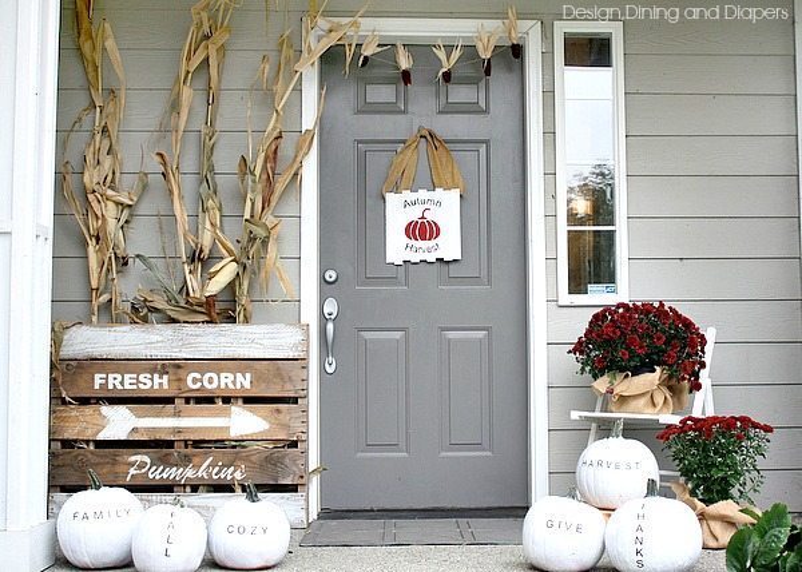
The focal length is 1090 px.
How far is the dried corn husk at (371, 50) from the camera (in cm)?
438.7
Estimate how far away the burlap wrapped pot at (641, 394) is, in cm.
398.6
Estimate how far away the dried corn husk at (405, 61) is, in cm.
444.1
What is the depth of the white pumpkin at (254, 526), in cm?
344.3
